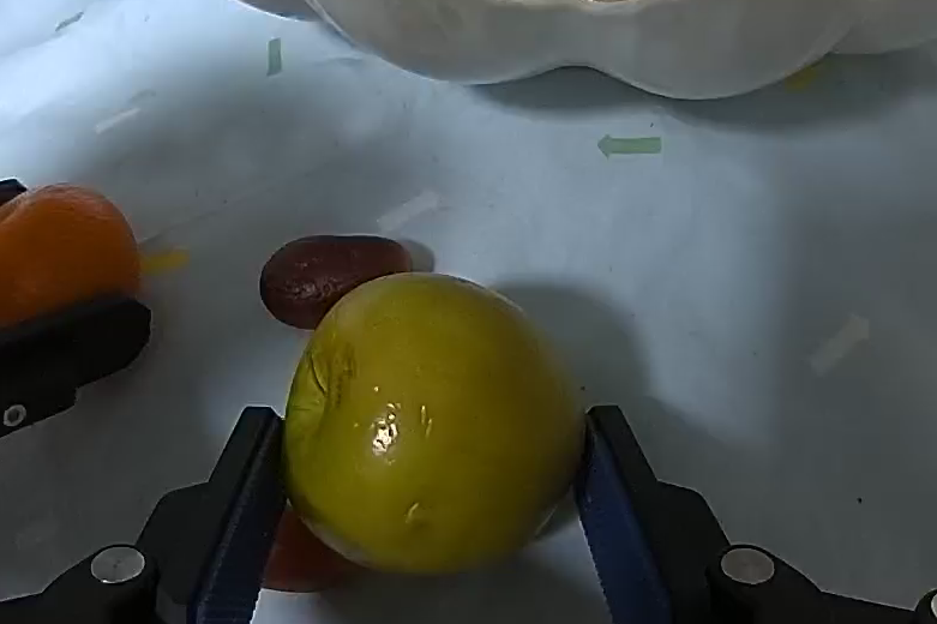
[INFO] the yellow-green apple - width: 4.4 cm.
